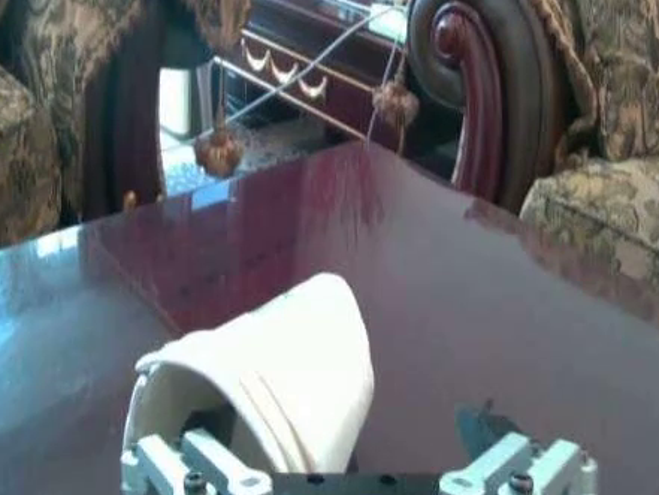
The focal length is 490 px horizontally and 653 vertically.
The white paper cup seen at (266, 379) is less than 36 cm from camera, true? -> Yes.
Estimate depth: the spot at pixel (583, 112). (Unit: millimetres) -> ~899 mm.
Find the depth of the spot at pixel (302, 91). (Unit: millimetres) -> ~1351 mm.
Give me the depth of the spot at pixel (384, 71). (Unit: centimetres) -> ~115 cm.
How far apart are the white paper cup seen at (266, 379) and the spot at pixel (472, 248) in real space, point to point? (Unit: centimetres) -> ~31 cm.
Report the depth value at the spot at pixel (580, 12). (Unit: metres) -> ~0.94 m.
